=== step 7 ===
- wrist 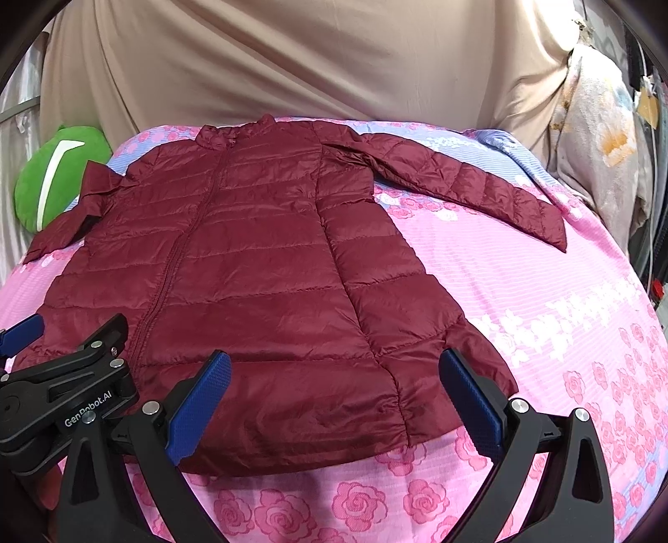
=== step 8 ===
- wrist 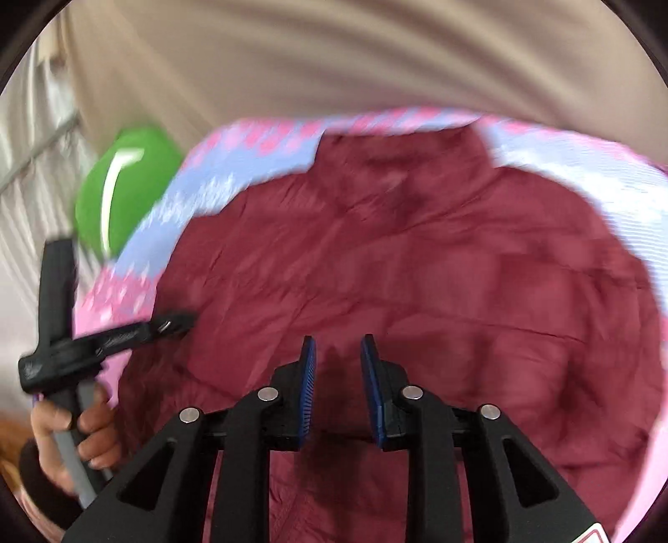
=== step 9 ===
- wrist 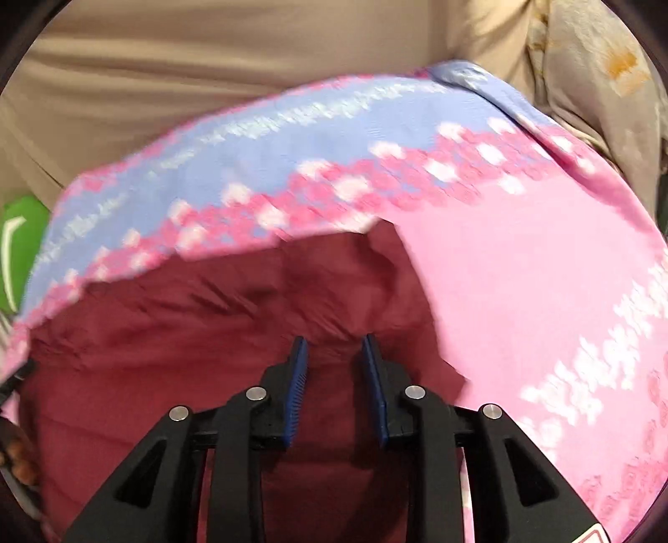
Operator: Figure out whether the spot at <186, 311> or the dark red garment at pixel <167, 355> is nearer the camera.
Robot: The dark red garment at pixel <167, 355>.
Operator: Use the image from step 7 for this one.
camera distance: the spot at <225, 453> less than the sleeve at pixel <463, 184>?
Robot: Yep.
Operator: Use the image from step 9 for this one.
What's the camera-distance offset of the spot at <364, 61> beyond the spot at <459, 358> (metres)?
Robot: 0.232 meters.
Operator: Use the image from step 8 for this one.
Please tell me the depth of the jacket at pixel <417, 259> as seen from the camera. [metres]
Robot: 0.170 meters.
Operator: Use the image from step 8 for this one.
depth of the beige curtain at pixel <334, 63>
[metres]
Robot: 0.260 meters.
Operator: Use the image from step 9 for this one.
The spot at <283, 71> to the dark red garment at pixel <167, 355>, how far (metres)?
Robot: 0.500 meters.
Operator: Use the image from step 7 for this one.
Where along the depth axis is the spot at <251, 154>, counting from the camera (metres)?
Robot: 0.464 meters.
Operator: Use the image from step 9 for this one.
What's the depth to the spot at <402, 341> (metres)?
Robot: 0.137 meters.
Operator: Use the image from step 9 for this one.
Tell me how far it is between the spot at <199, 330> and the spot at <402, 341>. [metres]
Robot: 0.133 meters.
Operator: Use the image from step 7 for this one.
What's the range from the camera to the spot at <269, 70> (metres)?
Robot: 0.544 meters.
